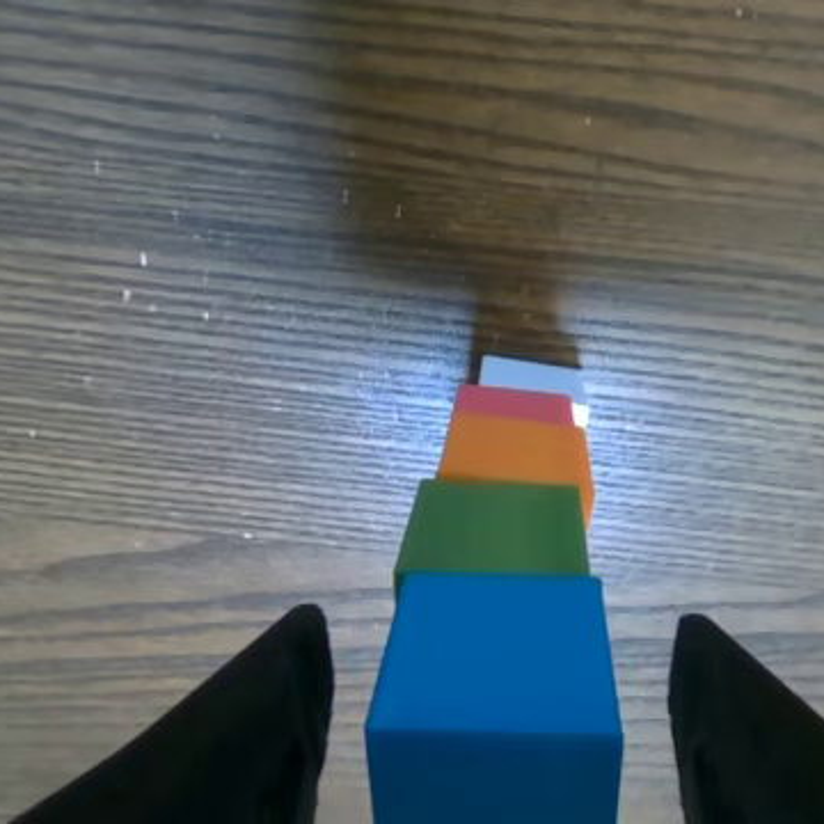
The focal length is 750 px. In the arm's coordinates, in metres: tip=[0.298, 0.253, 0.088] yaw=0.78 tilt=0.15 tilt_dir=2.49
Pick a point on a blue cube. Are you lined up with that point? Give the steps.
Blue cube: pixel (493, 731)
Where the gripper would land: (500, 649)
Error right in the image ≈ 0.000 m
Error up in the image ≈ 0.010 m (as if seen from straight overhead; perspective puts the point's pixel below the landing spot)
Image right, in the arm's axes = (cos(yaw), sin(yaw)) = (cos(0.78), sin(0.78)) = (0.711, 0.703)
Image up, in the arm's axes = (-sin(yaw), cos(yaw)) = (-0.703, 0.711)
Move = error right × image right + error up × image up = 0.000 × (0.711, 0.703) + 0.010 × (-0.703, 0.711) = (-0.007, 0.007) m
Target = tip + move = (0.298, 0.253) + (-0.007, 0.007) = (0.291, 0.260) m
Length of the move = √((-0.007)² + 0.007²) = 0.010 m
Lined up (within 0.02 m)? 0.010 < 0.02, so yes
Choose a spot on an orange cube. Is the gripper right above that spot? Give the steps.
Orange cube: pixel (518, 449)
Where the gripper would land: (500, 649)
Error right in the image ≈ 0.002 m
Error up in the image ≈ 0.013 m
Image right, in the arm's axes = (cos(yaw), sin(yaw)) = (cos(0.78), sin(0.78)) = (0.711, 0.703)
Image up, in the arm's axes = (-sin(yaw), cos(yaw)) = (-0.703, 0.711)
Move = error right × image right + error up × image up = 0.002 × (0.711, 0.703) + 0.013 × (-0.703, 0.711) = (-0.008, 0.011) m
Target = tip + move = (0.298, 0.253) + (-0.008, 0.011) = (0.290, 0.264) m
Length of the move = √((-0.008)² + 0.011²) = 0.014 m
Lined up (within 0.02 m)? 0.014 < 0.02, so yes
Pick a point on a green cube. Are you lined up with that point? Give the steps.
Green cube: pixel (488, 527)
Where the gripper would land: (500, 649)
Error right in the image ≈ -0.002 m
Error up in the image ≈ 0.012 m
Image right, in the arm's axes = (cos(yaw), sin(yaw)) = (cos(0.78), sin(0.78)) = (0.711, 0.703)
Image up, in the arm's axes = (-sin(yaw), cos(yaw)) = (-0.703, 0.711)
Move = error right × image right + error up × image up = -0.002 × (0.711, 0.703) + 0.012 × (-0.703, 0.711) = (-0.010, 0.007) m
Target = tip + move = (0.298, 0.253) + (-0.010, 0.007) = (0.288, 0.260) m
Length of the move = √((-0.010)² + 0.007²) = 0.012 m
Lined up (within 0.02 m)? 0.012 < 0.02, so yes
